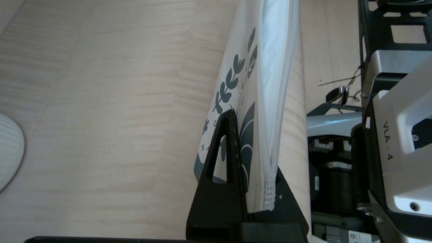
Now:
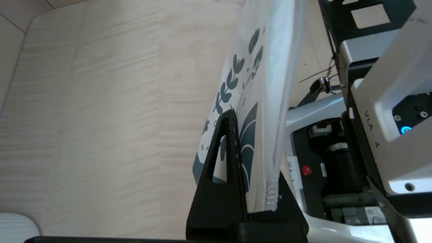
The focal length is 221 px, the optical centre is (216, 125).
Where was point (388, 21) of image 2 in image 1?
[425, 42]
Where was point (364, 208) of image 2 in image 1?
[347, 231]
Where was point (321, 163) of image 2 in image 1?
[316, 176]
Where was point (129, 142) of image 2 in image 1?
[144, 75]
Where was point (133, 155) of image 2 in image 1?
[146, 89]
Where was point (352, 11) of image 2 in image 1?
[392, 26]
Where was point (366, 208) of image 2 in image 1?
[349, 232]
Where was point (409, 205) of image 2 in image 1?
[410, 224]
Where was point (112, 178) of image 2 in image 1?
[117, 106]
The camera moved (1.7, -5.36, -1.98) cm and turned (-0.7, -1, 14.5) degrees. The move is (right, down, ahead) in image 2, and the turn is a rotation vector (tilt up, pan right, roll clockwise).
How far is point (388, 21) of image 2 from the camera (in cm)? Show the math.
Same point in image 1: (425, 42)
Lens distortion: small
Without the rotation = (425, 42) rotated by (0.7, 1, -14.5) degrees = (405, -14)
Shift in y = -14 - 21 = -35 px
Pixels from centre = -14 - 125 = -139 px
Depth = (focal length · move down - pixels from centre · move ahead) / shift = (221 · (-5.36) - (-139) · (-1.98)) / (-35) = (-1184.56 - 275.22) / (-35) = -1459.78 / (-35) = 41.7 cm
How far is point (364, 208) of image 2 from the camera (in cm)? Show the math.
Same point in image 1: (347, 231)
Lens distortion: small
Without the rotation = (347, 231) rotated by (0.7, 1, -14.5) degrees = (374, 192)
Shift in y = 192 - 208 = -16 px
Pixels from centre = 192 - 125 = 67 px
Depth = (focal length · move down - pixels from centre · move ahead) / shift = (221 · (-5.36) - 67 · (-1.98)) / (-16) = (-1184.56 - (-132.66)) / (-16) = -1051.9 / (-16) = 65.7 cm
